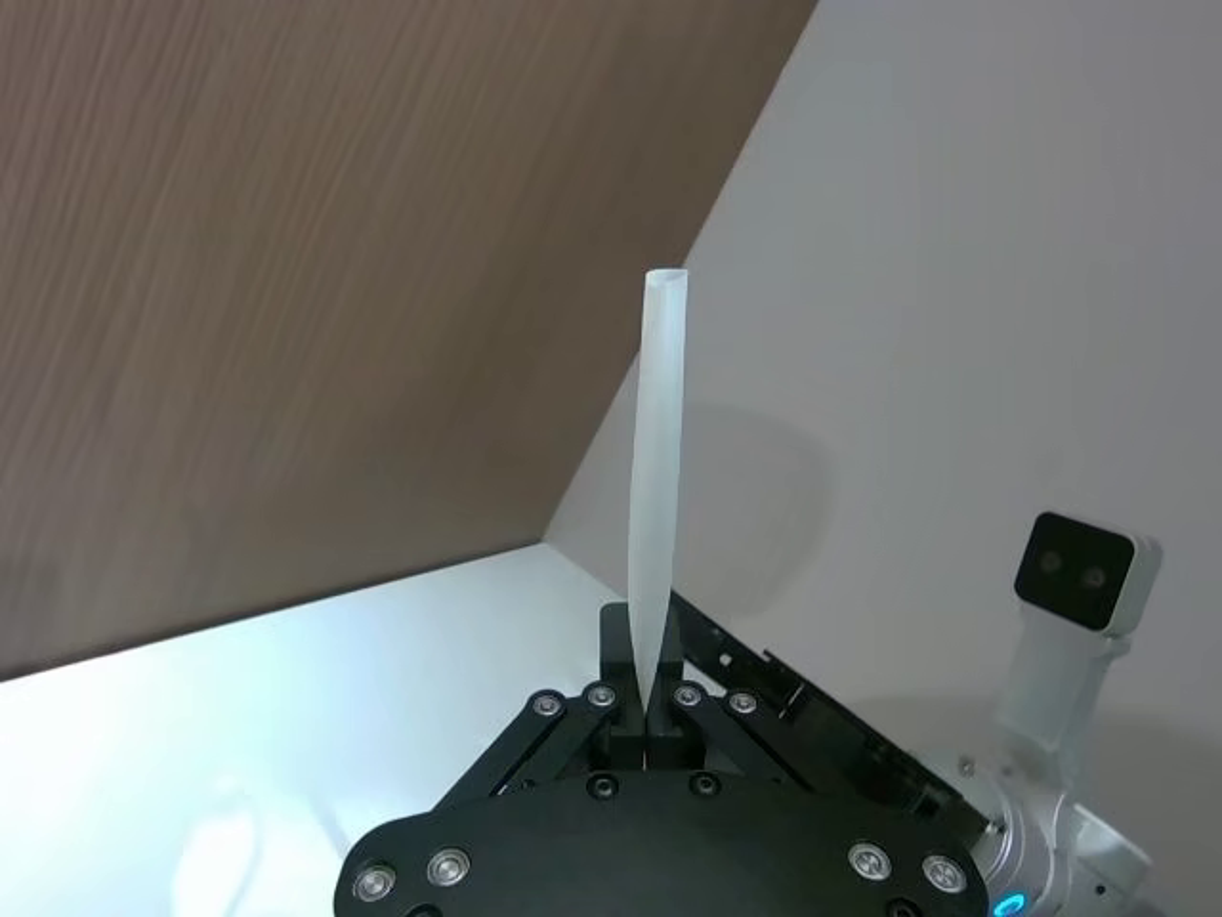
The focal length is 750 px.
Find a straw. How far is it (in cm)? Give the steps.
Position in the image: (653, 497)
Opposite edges: (641, 705), (667, 270)
Span in the image = √((667 − 641)² + (705 − 270)²) = 436 px
Actual span ≈ 9.5 cm
Distance from the camera = focal length × actual span / span in the image = 750 × 9.5 / 436 = 16.3 cm
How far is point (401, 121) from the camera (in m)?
0.397
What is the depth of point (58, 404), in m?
0.328
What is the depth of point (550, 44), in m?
0.457
